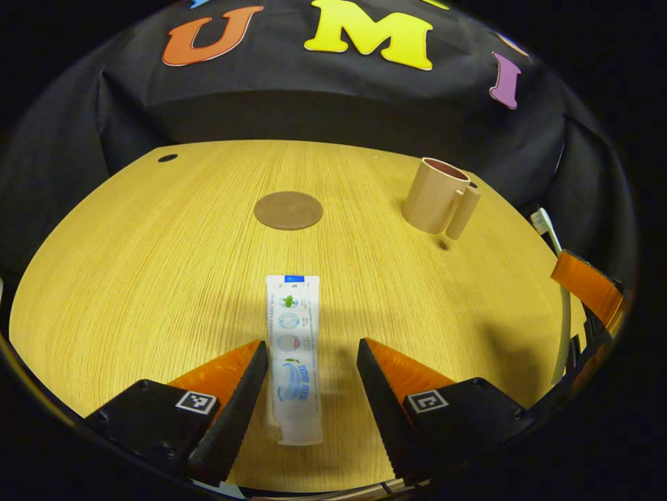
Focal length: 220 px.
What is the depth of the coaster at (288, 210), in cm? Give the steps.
Actual size ≈ 9.6 cm
Edges: (253, 210), (323, 210)
Apparent size = 323 - 253 = 70 px
Distance = focal length * actual size / apparent size = 220 * 9.6 / 70 = 30.2 cm
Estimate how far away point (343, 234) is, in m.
0.27
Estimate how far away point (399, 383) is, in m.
0.09
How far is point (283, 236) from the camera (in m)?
0.26
